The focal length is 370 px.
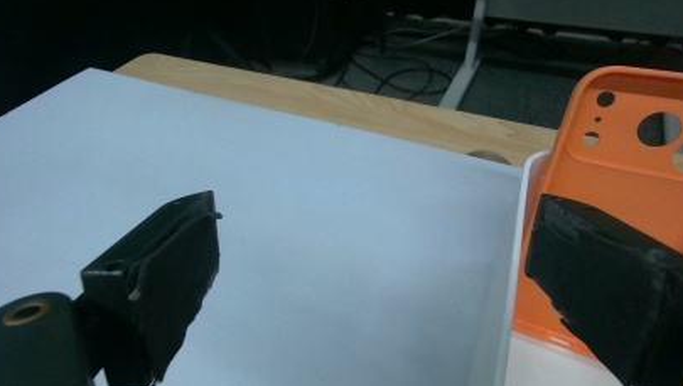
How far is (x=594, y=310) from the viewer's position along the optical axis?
0.074 metres

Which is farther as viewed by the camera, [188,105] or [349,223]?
[188,105]

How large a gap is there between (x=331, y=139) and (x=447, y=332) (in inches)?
8.45

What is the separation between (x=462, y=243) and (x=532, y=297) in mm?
63

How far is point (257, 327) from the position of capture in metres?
0.240

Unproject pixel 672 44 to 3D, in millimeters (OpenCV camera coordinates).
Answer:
(1419, -638, 1591)

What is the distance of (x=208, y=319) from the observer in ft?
0.804

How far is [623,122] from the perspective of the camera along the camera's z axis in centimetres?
18.1

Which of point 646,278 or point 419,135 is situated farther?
point 419,135

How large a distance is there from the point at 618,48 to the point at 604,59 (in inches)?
5.15

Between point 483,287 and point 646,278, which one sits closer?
point 646,278

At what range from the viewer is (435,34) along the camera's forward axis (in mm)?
1887

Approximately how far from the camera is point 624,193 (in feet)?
0.628

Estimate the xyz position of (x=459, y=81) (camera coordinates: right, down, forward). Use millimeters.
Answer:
(487, -460, 1517)

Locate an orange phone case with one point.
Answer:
[626, 184]

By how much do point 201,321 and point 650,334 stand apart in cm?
24.2

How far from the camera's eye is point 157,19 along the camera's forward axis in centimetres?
131.8

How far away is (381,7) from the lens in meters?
1.605

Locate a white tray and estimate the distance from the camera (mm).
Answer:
(506, 326), 140 mm
